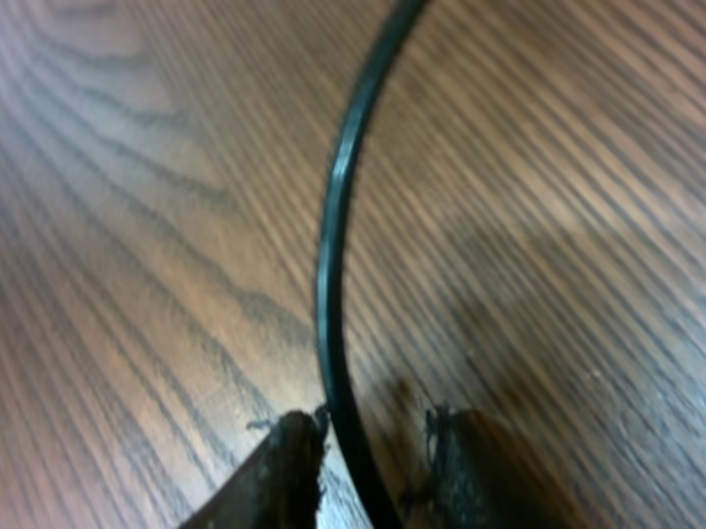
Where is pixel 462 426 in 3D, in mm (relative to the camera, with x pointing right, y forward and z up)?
(20, 86, -30)

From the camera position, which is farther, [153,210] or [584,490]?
[153,210]

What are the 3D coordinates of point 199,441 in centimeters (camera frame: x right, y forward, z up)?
(-3.9, 12.4, -4.5)

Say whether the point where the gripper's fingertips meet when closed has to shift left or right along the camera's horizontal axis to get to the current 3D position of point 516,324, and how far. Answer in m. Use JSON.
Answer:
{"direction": "right", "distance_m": 0.028}

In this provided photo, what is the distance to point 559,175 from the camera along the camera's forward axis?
9.9 cm

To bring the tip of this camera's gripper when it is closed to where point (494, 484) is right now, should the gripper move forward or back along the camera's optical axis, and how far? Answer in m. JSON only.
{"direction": "back", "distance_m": 0.030}

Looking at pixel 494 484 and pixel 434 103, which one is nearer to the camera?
pixel 494 484

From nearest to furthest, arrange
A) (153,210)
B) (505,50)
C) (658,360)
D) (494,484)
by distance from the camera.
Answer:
(494,484) → (658,360) → (505,50) → (153,210)

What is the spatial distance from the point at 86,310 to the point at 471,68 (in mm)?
130

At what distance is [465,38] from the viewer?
114 mm

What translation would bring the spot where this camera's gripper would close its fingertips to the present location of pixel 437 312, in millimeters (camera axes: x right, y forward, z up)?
(12, 10, 24)

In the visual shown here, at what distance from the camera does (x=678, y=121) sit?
0.091 m

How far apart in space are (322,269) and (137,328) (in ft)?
0.223

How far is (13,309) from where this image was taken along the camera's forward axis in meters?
0.163

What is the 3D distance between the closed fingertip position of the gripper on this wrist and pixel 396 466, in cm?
1.2

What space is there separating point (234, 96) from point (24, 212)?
0.089m

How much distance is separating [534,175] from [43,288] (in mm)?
153

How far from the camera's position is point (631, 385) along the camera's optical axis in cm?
8.7

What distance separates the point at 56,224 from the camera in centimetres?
16.2

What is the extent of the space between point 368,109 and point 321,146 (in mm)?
17

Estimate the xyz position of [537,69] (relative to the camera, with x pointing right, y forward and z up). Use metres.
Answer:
(0.042, 0.105, 0.044)

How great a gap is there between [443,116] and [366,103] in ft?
0.062

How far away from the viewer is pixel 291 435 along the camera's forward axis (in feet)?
0.265

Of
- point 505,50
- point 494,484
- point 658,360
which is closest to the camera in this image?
point 494,484

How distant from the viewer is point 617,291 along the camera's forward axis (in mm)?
91

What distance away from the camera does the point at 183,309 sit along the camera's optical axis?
134mm
